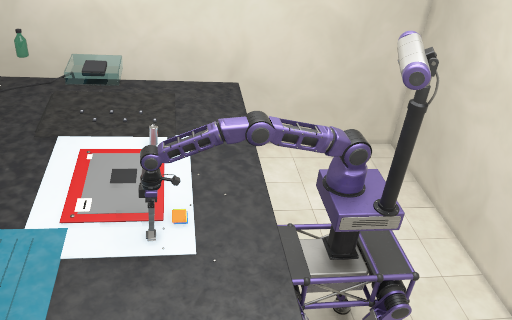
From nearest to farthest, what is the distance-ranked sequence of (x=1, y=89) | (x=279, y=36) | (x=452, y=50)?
(x=1, y=89) → (x=452, y=50) → (x=279, y=36)

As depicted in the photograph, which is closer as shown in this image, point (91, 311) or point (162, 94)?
point (91, 311)

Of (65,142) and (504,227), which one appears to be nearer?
(65,142)

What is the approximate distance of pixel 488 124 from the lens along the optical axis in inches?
106.35

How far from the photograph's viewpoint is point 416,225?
3068mm

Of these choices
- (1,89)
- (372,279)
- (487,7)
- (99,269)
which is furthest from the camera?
(487,7)

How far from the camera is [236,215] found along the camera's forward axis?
183.9 cm

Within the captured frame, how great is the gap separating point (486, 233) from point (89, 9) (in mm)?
2690

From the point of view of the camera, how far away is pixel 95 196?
5.991ft

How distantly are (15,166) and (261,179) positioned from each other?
39.46 inches

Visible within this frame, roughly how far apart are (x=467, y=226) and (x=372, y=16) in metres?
1.497

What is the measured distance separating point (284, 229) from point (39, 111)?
1.318m

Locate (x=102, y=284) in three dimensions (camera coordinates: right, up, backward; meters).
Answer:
(-0.476, -0.386, -1.504)

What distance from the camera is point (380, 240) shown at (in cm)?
203.8

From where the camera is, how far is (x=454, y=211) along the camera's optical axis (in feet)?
9.930

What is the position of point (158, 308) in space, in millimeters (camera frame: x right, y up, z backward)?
(-291, -444, -1449)

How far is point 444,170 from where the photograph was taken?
123.47 inches

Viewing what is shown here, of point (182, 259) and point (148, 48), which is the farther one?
point (148, 48)

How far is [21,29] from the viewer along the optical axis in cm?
299.2

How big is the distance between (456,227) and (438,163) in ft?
1.459

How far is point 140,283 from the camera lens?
1.521m

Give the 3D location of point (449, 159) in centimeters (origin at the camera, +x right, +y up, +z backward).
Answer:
(122.9, 0.3, -308.0)

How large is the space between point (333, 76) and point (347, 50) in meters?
0.209
